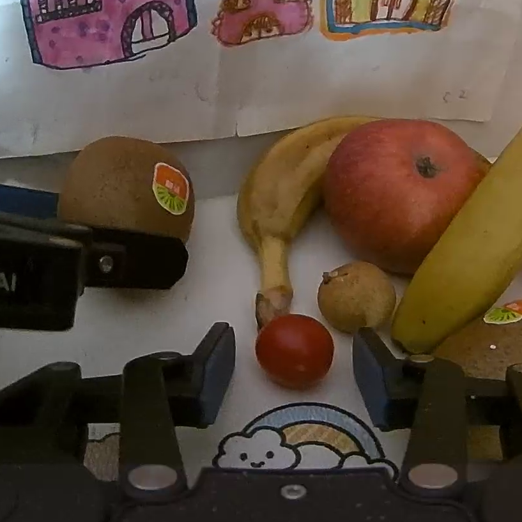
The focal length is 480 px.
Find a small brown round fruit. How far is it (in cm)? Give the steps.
Pixel: (356, 297)
Endpoints: (317, 305), (395, 288)
Size in the image = √((395 - 317)² + (305 - 288)²) = 80 px
True size ≈ 2.9 cm
Depth = focal length · true size / size in the image = 480 · 2.9 / 80 = 17.4 cm
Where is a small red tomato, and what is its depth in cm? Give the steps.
Pixel: (295, 351)
Endpoints: (270, 322), (322, 380)
Size in the image = √((322 - 270)² + (380 - 322)²) = 78 px
True size ≈ 2.6 cm
Depth = focal length · true size / size in the image = 480 · 2.6 / 78 = 16.0 cm
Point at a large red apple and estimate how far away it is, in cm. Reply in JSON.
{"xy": [400, 193], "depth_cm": 18.0}
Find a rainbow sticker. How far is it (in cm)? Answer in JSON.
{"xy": [301, 443], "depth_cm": 14.2}
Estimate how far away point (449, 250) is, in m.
0.161
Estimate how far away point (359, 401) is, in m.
0.157
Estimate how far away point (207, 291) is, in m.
0.192
